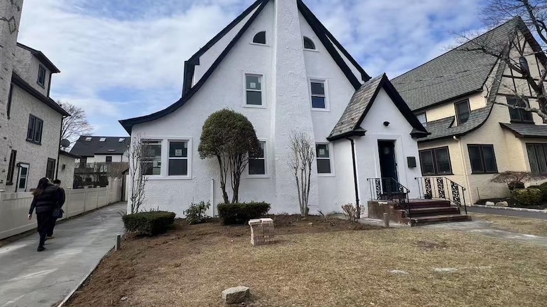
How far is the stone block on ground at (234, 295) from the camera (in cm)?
379.1
